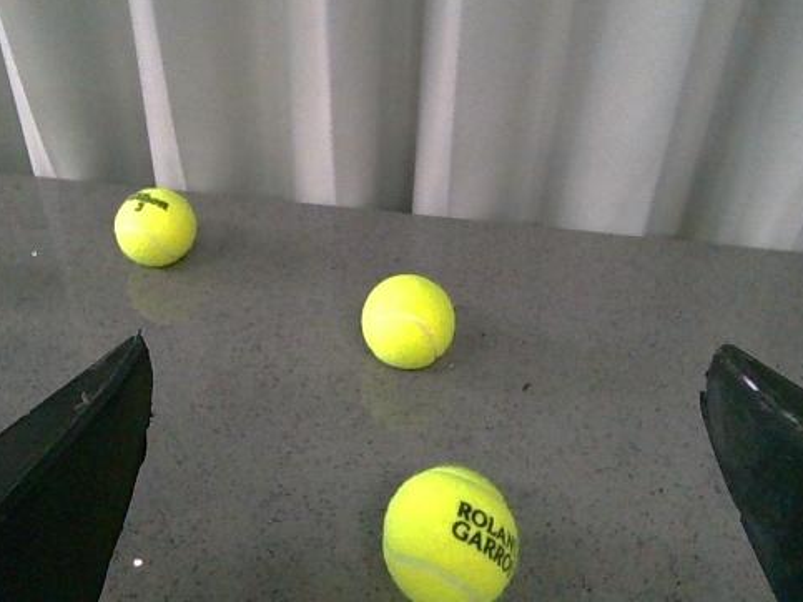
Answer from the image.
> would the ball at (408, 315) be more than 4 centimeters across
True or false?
true
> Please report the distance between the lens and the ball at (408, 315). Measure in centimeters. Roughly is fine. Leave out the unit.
45
